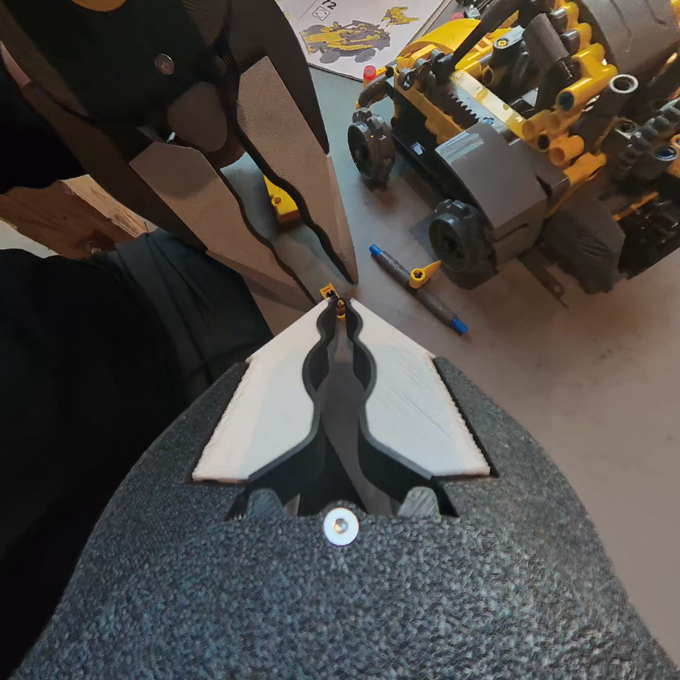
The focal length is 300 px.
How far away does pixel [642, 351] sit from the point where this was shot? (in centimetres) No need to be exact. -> The depth is 14 cm.
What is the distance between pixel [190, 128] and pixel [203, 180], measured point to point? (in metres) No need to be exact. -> Just about 0.02 m.
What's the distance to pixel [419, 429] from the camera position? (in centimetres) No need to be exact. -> 7 cm from the camera.
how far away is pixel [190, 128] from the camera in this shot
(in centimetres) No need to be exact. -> 12 cm, roughly.
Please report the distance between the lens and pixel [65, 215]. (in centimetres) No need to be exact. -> About 82 cm.
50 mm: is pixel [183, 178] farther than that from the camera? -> yes
